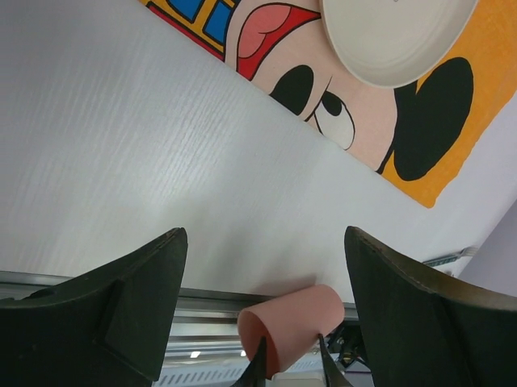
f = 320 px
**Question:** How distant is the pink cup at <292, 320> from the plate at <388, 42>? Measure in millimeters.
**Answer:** 324 millimeters.

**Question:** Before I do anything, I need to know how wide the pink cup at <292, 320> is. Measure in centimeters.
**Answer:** 7.1 centimeters.

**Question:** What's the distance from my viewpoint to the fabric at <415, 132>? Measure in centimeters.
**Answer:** 41.1 centimeters.

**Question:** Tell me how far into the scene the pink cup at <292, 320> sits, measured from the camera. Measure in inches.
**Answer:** 14.8 inches.

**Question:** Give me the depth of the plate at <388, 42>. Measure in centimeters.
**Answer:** 31.6 centimeters.

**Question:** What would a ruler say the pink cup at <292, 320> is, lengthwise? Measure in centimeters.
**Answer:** 14.6 centimeters.

